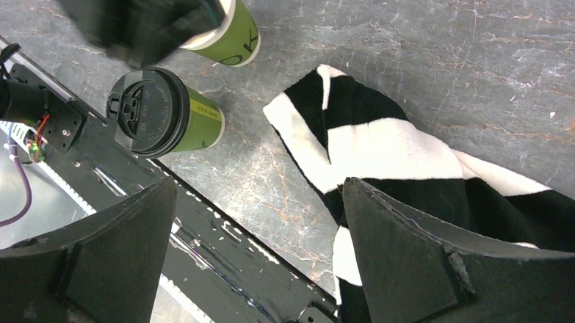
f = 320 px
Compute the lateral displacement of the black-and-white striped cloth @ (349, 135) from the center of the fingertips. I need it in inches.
right 3.4 inches

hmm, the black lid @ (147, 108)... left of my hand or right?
left

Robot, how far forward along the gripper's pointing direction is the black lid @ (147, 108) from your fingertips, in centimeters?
13.8 centimeters

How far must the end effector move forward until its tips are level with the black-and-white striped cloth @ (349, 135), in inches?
4.8 inches

